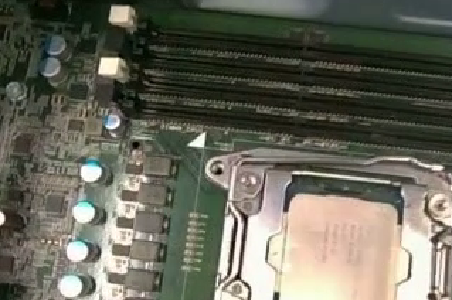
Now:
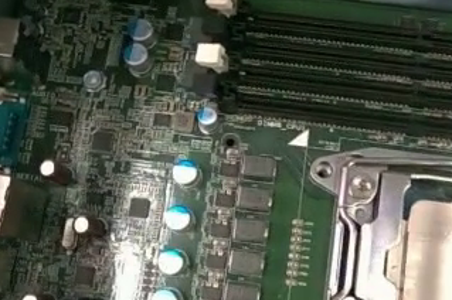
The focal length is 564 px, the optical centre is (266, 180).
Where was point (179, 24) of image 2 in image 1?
[93, 39]
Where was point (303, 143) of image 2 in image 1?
[201, 144]
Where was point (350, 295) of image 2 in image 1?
[237, 278]
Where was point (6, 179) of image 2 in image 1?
out of view
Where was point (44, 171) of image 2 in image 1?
out of view
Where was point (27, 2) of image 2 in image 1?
out of view
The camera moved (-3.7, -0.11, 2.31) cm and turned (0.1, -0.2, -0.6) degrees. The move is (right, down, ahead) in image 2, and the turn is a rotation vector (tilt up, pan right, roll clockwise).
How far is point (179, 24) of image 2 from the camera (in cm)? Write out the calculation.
In image 1: (93, 39)
Lens distortion: small
Corrected for the turn = (93, 39) rotated by (-0.1, 0.2, 0.6) degrees = (97, 38)
Parallax in x = 97 - 179 = -82 px
Pixels from centre = 97 - 266 = -169 px
Depth = (focal length × move right - pixels from centre × move ahead) / parallax = (564 × (-3.7) - (-169) × 2.31) / (-82) = (-2086.8 - (-390.39)) / (-82) = -1696.41 / (-82) = 20.7 cm
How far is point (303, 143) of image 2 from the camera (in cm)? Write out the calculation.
In image 1: (201, 144)
Lens distortion: small
Corrected for the turn = (201, 144) rotated by (-0.1, 0.2, 0.6) degrees = (203, 144)
Parallax in x = 203 - 303 = -100 px
Pixels from centre = 203 - 266 = -63 px
Depth = (focal length × move right - pixels from centre × move ahead) / parallax = (564 × (-3.7) - (-63) × 2.31) / (-100) = (-2086.8 - (-145.53)) / (-100) = -1941.27 / (-100) = 19.4 cm
